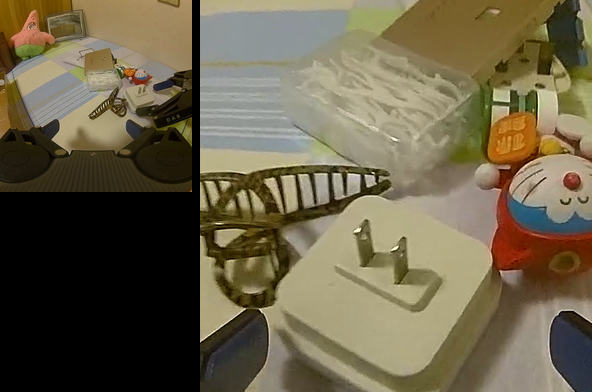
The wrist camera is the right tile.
The breadth of the white plug adapter at pixel column 390, row 304 is about 6cm.
Relative to the camera, the white plug adapter at pixel column 390, row 304 sits at a depth of 15cm.
